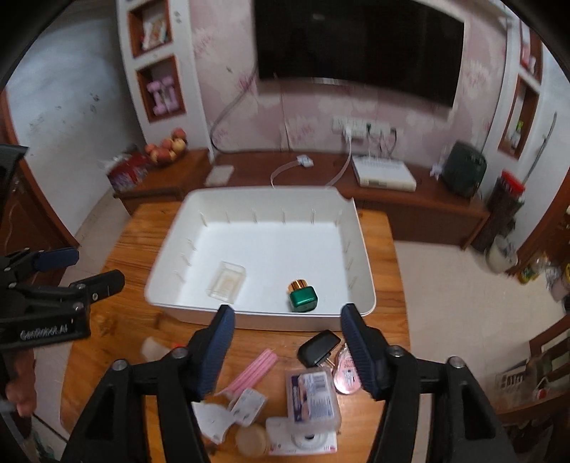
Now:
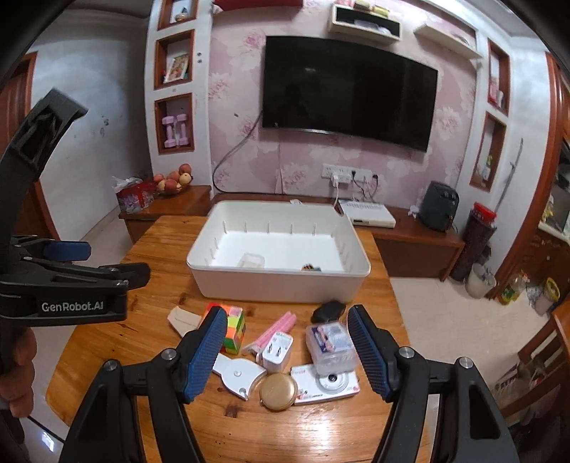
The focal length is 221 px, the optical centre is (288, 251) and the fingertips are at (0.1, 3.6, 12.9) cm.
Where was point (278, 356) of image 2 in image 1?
[246, 419]
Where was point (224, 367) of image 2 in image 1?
[198, 411]
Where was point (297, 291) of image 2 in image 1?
[280, 324]
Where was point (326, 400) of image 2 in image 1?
[300, 455]
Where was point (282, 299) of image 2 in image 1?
[264, 328]
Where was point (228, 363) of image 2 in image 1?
[202, 408]
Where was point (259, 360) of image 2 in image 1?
[232, 409]
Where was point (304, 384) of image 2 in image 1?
[278, 439]
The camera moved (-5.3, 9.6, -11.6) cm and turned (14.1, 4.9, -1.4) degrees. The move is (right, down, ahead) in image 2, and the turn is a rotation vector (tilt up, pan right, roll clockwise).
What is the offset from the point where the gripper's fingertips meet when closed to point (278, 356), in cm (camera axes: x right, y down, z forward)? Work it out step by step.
Match in image 1: (246, 419)
Lens distortion: too large to triangulate
Estimated depth: about 25.3 cm
Right of the camera: about -1.2 cm
Down from the camera: about 13.1 cm
From the fingertips = (right, down, depth) - fingertips = (-1.2, 13.1, 25.3) - (0.1, 3.6, 12.9) = (-1.3, 9.5, 12.4) cm
Would the fingertips close on that exact spot? no
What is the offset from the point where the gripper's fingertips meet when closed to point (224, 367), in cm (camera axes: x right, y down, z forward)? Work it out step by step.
Match in image 1: (198, 411)
Lens distortion: too large to triangulate
Estimated depth: about 26.6 cm
Right of the camera: about -8.8 cm
Down from the camera: about 15.9 cm
From the fingertips = (right, down, depth) - fingertips = (-8.8, 15.9, 26.6) - (0.1, 3.6, 12.9) = (-8.9, 12.3, 13.7) cm
Would the fingertips close on that exact spot? no
